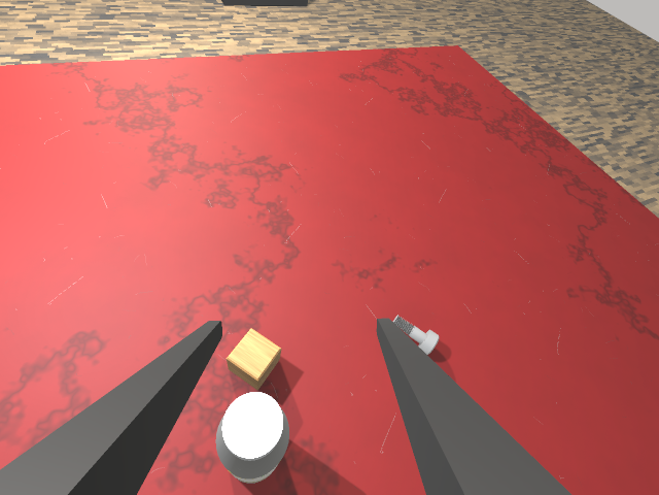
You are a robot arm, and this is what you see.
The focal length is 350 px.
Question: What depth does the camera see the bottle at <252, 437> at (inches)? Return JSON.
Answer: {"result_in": 6.7}

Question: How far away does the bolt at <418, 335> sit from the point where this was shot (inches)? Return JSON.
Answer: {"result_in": 13.5}

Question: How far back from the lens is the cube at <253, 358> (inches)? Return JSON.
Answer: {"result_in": 11.3}

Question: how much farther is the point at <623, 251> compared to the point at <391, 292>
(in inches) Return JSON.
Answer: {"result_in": 4.2}

